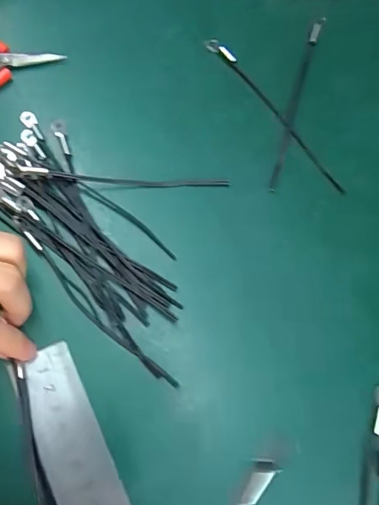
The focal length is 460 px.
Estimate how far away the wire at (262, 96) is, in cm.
27.9
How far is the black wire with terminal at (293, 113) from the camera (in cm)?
28.0
